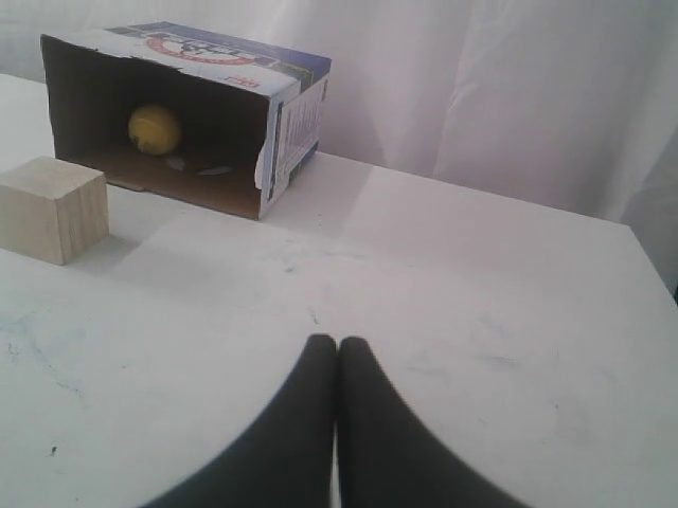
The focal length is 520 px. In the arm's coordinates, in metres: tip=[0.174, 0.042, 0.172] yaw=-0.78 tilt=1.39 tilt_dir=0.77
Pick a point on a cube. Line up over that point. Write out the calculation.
Cube: at (53, 200)
Going straight down, the gripper lands: below the image
Gap right in the image ≈ -0.197 m
Gap up in the image ≈ 0.269 m
Image right, in the arm's axes = (cos(yaw), sin(yaw)) = (cos(-0.78), sin(-0.78)) = (0.711, -0.703)
Image up, in the arm's axes = (-sin(yaw), cos(yaw)) = (0.703, 0.711)
Move = gap right × image right + gap up × image up = -0.197 × (0.711, -0.703) + 0.269 × (0.703, 0.711) = (0.049, 0.330) m
New position = tip + move = (0.174, 0.042) + (0.049, 0.330) = (0.223, 0.372) m
Length of the move = √(0.049² + 0.330²) = 0.334 m
Lined up already (within 0.02 m)? 0.334 ≥ 0.02, so no
